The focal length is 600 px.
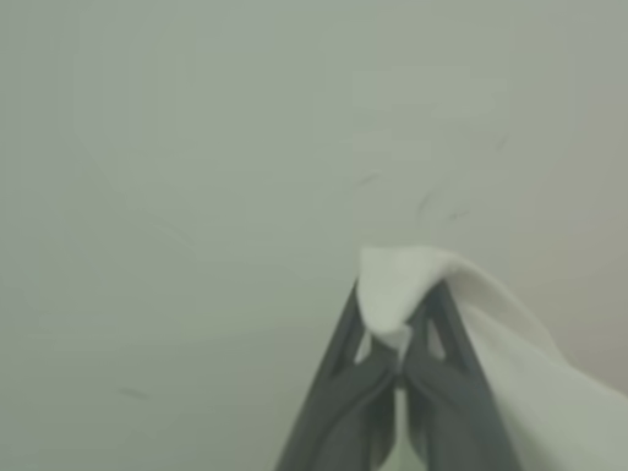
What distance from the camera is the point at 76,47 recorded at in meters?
0.224

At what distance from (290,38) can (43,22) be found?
3.34 inches

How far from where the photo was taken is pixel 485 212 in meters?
0.220

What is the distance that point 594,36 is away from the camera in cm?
19.6

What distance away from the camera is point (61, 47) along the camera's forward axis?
22.5 centimetres

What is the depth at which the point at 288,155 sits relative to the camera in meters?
0.225

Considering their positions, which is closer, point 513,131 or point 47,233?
point 513,131

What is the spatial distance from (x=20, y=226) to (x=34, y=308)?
45mm

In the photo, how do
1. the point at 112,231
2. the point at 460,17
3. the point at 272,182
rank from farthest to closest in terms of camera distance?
the point at 112,231, the point at 272,182, the point at 460,17

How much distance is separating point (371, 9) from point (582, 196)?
4.19 inches

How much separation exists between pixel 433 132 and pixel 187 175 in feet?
0.301

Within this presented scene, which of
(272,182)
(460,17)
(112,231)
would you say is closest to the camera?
(460,17)

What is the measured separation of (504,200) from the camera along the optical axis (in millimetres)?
217

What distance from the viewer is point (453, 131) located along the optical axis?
213 millimetres

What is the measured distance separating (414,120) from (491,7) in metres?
0.047

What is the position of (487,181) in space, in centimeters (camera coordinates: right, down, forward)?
(6.4, -2.0, 21.6)

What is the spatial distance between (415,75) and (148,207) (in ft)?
0.372

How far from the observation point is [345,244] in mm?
234

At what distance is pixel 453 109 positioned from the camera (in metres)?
0.211

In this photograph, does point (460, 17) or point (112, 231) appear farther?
point (112, 231)

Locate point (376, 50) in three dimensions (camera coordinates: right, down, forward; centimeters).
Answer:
(2.2, -6.5, 20.9)

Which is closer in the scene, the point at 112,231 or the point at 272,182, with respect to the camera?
the point at 272,182

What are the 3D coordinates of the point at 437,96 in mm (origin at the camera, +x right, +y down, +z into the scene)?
(44, -50, 210)
